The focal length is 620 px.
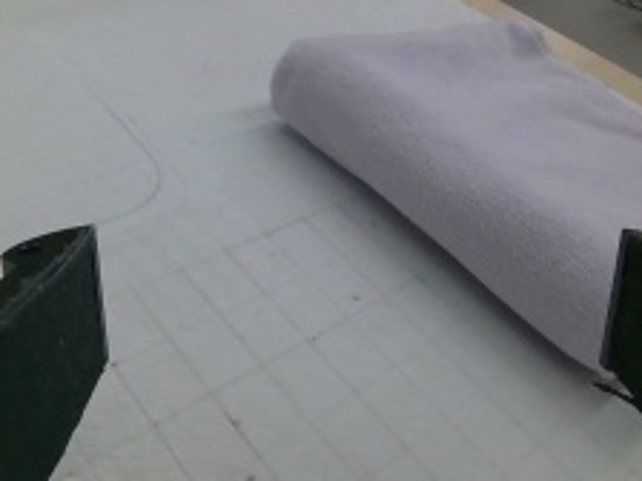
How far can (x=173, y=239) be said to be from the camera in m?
0.229

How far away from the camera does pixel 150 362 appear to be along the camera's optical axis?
18.9cm

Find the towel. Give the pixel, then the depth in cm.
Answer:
(514,156), 25.4 cm

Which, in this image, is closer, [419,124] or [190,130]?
[419,124]

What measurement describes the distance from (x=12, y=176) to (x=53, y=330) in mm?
181

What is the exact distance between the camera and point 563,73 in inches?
13.66

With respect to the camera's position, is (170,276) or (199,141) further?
(199,141)

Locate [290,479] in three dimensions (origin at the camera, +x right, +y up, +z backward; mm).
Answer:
(-9, -66, -173)

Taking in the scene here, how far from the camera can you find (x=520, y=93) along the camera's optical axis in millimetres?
317

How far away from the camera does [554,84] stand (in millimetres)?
336

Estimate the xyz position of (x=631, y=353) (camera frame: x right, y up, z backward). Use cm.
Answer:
(4.5, -1.6, -9.2)

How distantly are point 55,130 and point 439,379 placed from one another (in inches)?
7.28

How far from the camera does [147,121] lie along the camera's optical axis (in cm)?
27.9

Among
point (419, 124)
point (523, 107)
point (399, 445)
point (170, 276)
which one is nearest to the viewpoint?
point (399, 445)

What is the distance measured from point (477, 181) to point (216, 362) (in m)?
0.116

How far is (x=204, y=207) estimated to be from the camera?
0.245 meters

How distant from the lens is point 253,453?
0.176 m

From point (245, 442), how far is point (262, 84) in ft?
0.672
